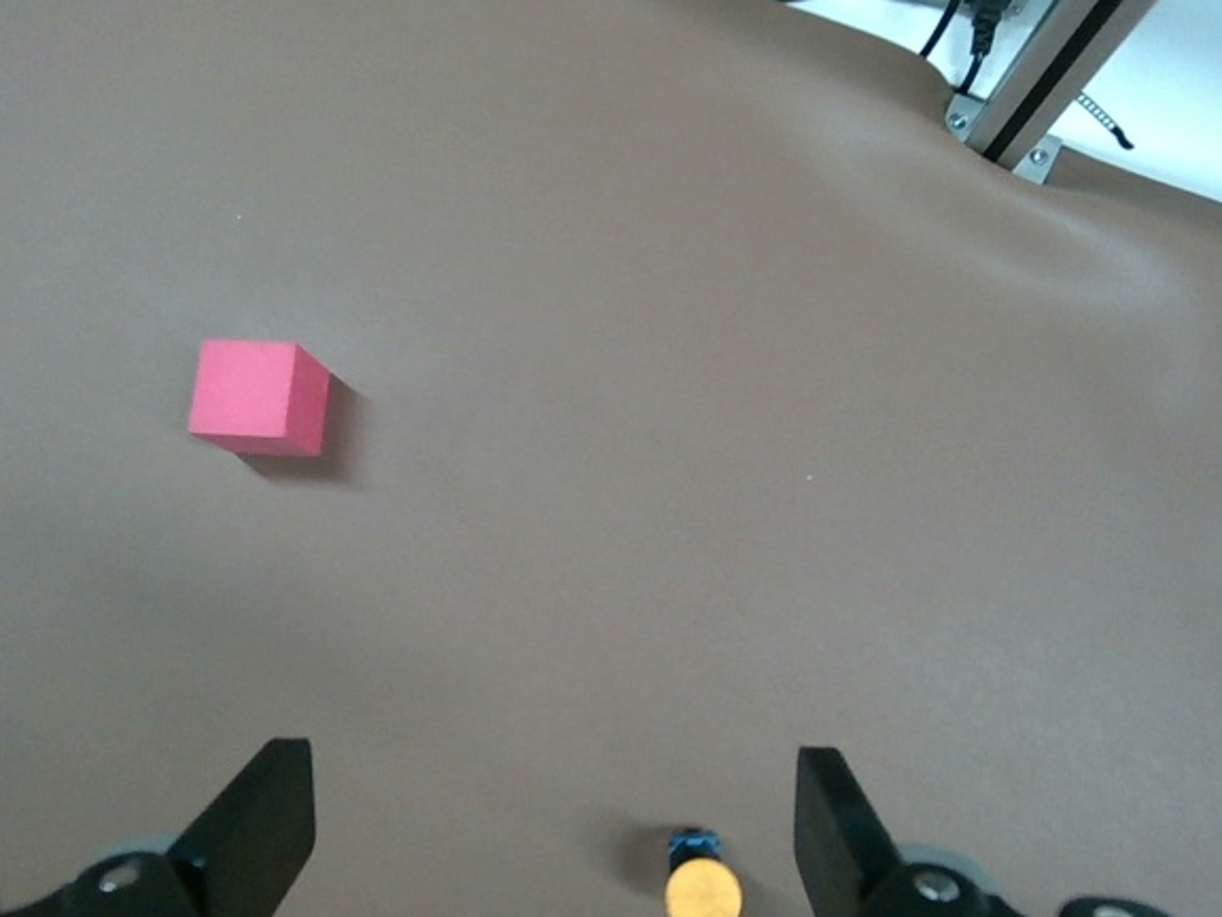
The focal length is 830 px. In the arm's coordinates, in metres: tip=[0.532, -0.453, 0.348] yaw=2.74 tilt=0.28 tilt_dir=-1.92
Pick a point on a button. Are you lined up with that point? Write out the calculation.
Button: pixel (701, 896)
Going straight down, the gripper lands at: (604, 690)
Offset right in the picture ≈ 0.049 m
Offset up in the picture ≈ -0.100 m
Picture right, in the arm's axes = (cos(yaw), sin(yaw)) = (cos(2.74), sin(2.74)) = (-0.920, 0.391)
Picture up, in the arm's axes = (-sin(yaw), cos(yaw)) = (-0.391, -0.920)
Move = offset right * picture right + offset up * picture up = 0.049 * (-0.920, 0.391) + (-0.100) * (-0.391, -0.920) = (-0.006, 0.111) m
Goal = tip + move = (0.532, -0.453) + (-0.006, 0.111) = (0.526, -0.342) m
Length of the move = sqrt((-0.006)^2 + 0.111^2) = 0.111 m
Lined up (within 0.02 m)? 0.111 >= 0.02, so no
